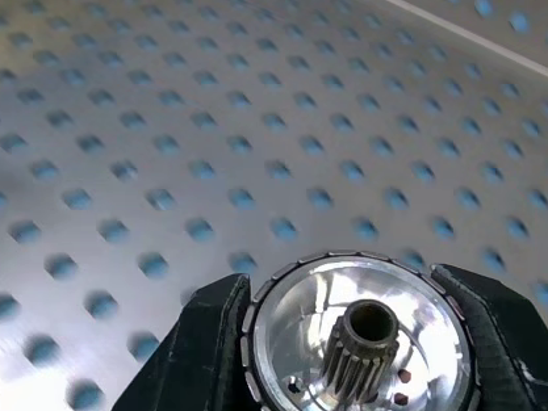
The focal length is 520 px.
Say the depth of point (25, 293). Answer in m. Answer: 0.122 metres.
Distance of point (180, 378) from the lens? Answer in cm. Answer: 6.7 centimetres.
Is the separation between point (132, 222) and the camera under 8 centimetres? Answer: No.
